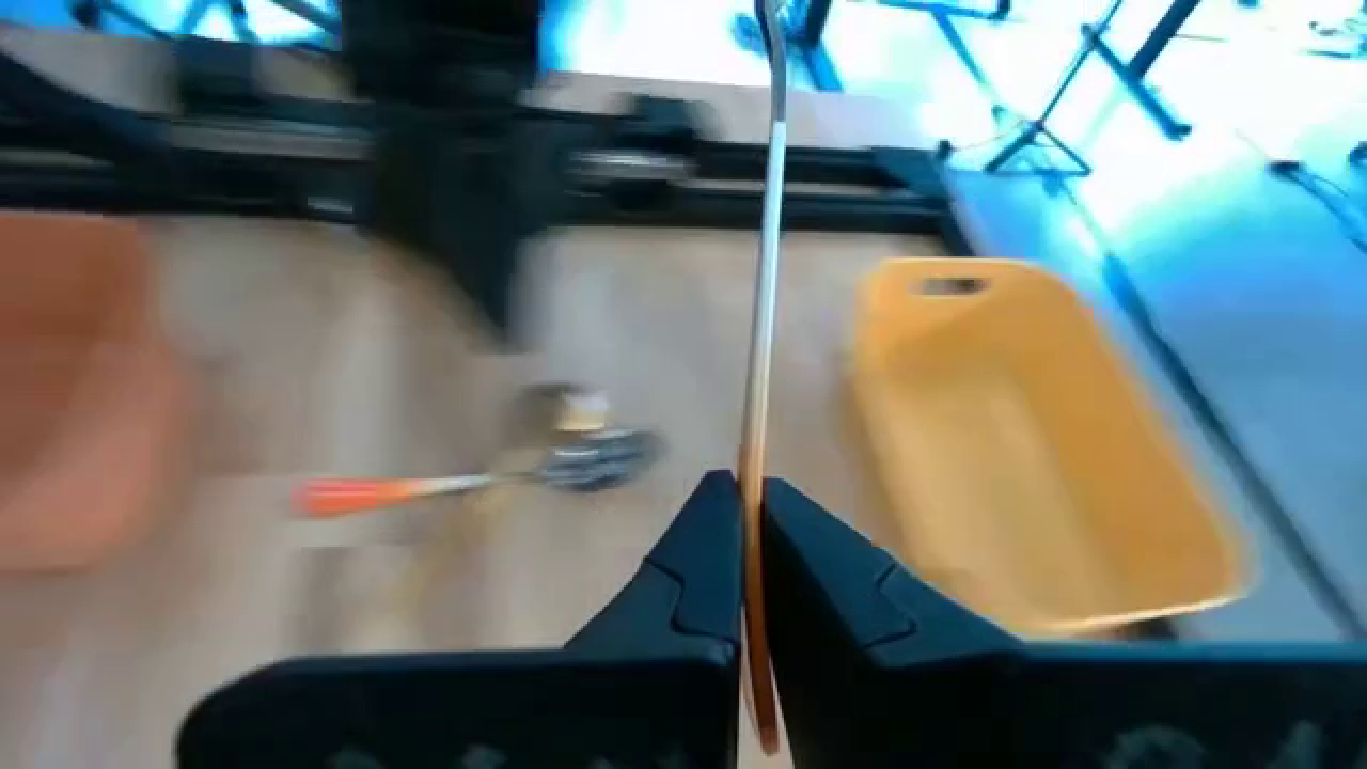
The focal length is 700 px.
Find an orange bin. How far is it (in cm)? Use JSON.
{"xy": [1026, 447], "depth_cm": 40.8}
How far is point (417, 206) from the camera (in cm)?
22.8
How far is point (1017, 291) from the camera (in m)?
0.39
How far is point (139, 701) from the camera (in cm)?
26.6
